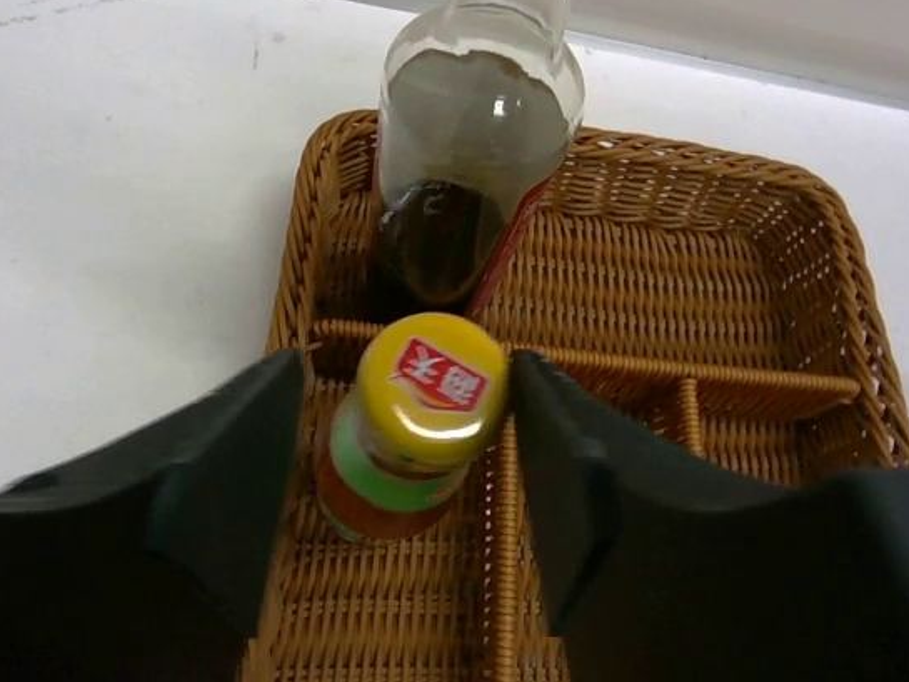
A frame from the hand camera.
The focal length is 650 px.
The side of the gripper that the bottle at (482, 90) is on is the right.
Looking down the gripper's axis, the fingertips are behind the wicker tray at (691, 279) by 6 inches.
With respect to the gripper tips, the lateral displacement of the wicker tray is 6 inches right.
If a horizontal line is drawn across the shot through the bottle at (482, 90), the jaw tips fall below it.
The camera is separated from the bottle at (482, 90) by 7 inches.
